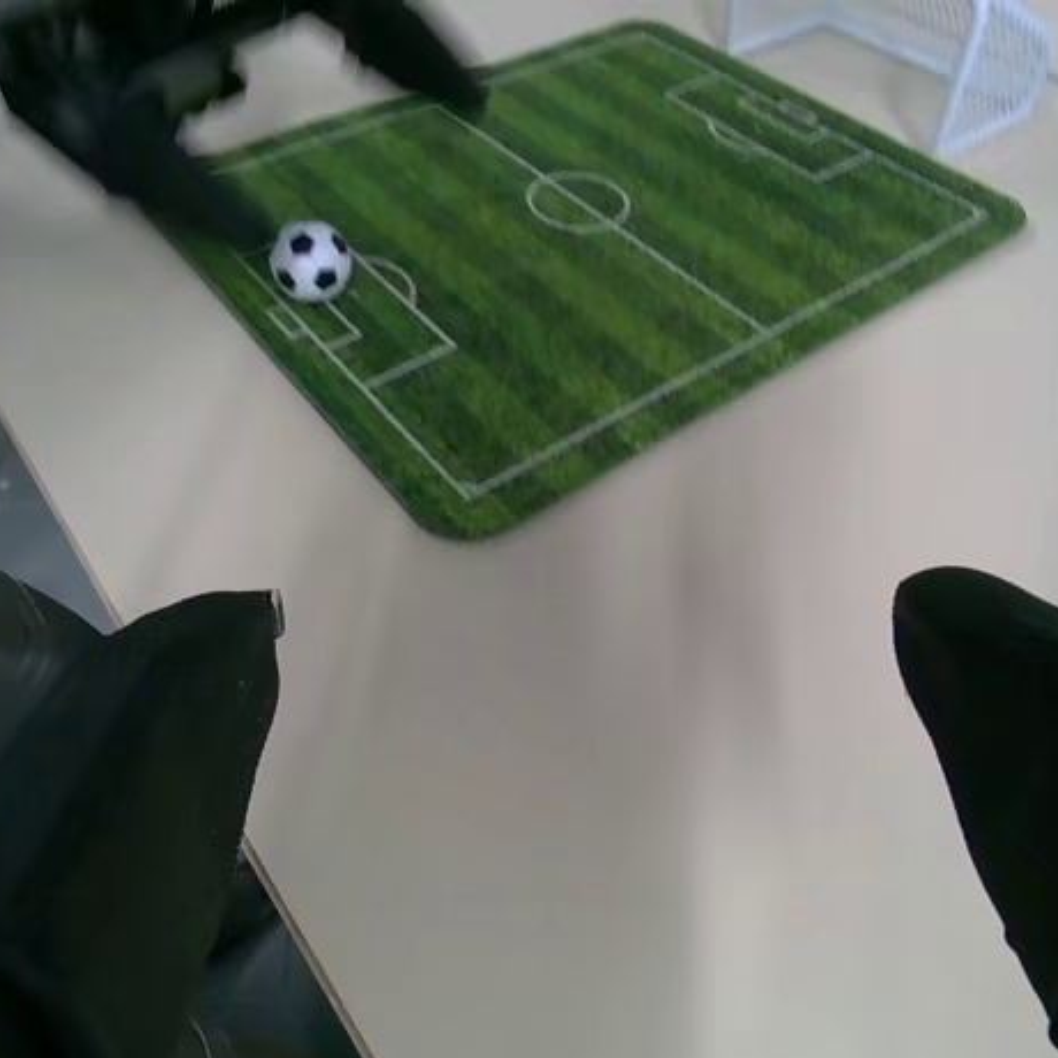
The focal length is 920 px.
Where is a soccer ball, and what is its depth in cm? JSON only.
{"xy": [309, 254], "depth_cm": 26.3}
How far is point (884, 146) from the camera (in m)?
0.331
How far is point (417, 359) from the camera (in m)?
0.254
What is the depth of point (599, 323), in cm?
26.5
